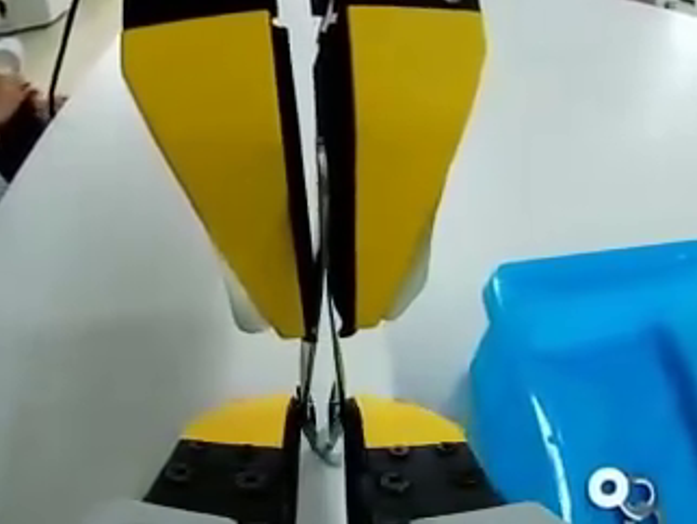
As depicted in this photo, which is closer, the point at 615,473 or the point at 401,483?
the point at 401,483

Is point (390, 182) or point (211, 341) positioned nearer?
point (390, 182)

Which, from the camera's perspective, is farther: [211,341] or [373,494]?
[211,341]

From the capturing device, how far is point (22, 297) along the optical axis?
0.176 meters

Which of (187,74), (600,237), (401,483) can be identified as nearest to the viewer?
(187,74)

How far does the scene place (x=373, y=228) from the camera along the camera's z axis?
0.219 ft

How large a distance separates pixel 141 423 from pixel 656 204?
296 mm

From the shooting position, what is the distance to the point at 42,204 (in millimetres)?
217

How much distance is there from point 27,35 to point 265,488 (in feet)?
11.154

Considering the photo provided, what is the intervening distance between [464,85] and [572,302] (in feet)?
0.378

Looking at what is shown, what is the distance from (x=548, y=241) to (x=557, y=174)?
6.0cm

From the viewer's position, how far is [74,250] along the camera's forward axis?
198mm

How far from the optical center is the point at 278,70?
58mm

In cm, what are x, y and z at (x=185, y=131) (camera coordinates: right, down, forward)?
(-2.2, -1.7, 5.7)

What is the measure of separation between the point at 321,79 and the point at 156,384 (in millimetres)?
138

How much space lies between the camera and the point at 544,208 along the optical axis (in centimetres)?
23.3

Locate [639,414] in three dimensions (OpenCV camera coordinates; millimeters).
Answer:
(117, 66, 152)

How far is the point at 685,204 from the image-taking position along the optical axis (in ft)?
0.788

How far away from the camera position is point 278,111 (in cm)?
5.9

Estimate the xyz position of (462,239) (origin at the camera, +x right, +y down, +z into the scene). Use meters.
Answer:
(0.055, -0.010, 0.216)

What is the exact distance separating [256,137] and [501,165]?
0.225 m

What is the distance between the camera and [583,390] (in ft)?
0.528

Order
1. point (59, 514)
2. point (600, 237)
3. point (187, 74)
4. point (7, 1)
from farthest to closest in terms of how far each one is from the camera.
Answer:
point (7, 1), point (600, 237), point (59, 514), point (187, 74)
